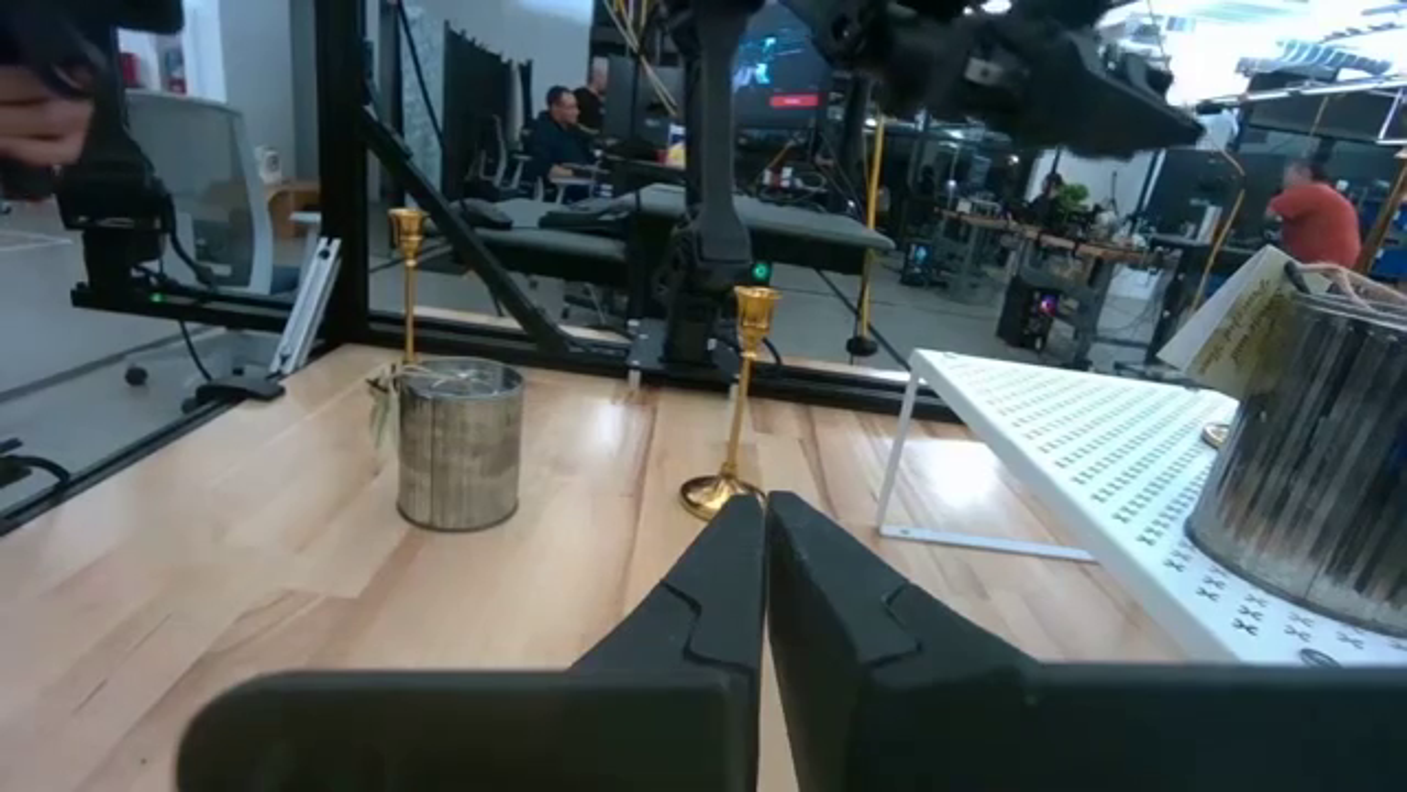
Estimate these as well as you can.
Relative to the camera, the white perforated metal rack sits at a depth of 36 centimetres.
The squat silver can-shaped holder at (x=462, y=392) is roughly 7 centimetres across.
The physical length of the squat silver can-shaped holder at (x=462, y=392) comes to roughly 11 centimetres.
